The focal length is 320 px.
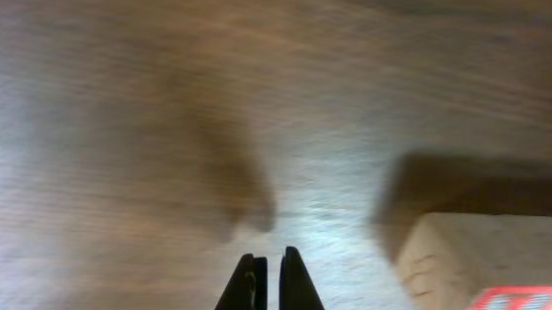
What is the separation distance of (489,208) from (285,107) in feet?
0.284

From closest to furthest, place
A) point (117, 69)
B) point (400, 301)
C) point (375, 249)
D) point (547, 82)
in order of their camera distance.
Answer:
point (117, 69), point (547, 82), point (375, 249), point (400, 301)

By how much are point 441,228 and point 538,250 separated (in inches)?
1.17

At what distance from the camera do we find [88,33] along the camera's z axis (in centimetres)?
6.7

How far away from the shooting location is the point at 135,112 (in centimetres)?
7.7

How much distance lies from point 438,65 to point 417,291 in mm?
73

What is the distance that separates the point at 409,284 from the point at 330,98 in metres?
0.074

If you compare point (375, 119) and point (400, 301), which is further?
point (400, 301)

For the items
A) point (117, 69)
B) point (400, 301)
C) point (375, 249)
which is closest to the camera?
point (117, 69)

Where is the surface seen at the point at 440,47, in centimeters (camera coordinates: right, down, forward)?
(4.2, -2.8, 8.4)

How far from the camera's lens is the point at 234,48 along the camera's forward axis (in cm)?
7.4

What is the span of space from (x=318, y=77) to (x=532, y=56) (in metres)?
0.060

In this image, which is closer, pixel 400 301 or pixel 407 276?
pixel 407 276

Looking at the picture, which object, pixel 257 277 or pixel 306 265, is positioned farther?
pixel 306 265

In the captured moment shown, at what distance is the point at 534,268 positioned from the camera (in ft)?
0.318

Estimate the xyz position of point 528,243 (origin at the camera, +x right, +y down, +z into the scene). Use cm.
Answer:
(8.1, 2.8, 10.6)

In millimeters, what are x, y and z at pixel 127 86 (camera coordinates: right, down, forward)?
(-35, -16, 74)

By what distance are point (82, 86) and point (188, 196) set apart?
3.9cm

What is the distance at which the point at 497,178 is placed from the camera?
0.111m

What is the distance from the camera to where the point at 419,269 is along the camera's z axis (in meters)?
0.109

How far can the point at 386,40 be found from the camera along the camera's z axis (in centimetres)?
8.0

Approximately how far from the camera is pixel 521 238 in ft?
0.352

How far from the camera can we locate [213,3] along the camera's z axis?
6.9cm
